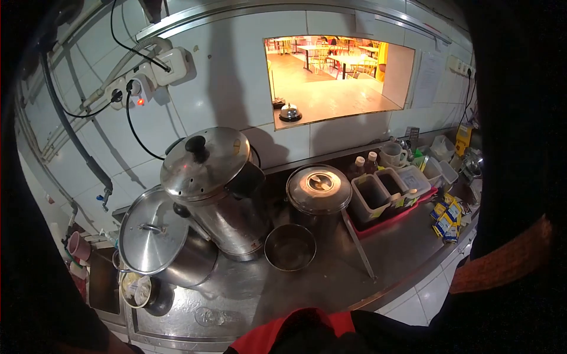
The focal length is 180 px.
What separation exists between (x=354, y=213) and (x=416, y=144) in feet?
1.725

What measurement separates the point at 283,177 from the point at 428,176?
2.439 ft

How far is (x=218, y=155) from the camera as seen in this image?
0.469 meters

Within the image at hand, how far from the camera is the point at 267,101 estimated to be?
0.500m

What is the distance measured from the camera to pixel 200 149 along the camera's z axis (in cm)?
34.4

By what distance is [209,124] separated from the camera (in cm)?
50.5

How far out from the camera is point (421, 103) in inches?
24.86

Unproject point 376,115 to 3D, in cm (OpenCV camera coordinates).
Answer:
(39.8, -25.7, 64.0)

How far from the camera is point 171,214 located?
48.2cm

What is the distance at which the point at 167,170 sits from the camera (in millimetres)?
379

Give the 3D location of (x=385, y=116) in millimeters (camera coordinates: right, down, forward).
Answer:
(451, -265, 654)

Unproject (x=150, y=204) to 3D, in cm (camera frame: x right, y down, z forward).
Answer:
(-43.6, 9.1, 49.5)

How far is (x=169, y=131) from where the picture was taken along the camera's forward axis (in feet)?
1.529

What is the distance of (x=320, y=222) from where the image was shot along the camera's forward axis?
0.604 meters

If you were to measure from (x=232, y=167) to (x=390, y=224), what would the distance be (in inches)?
25.10
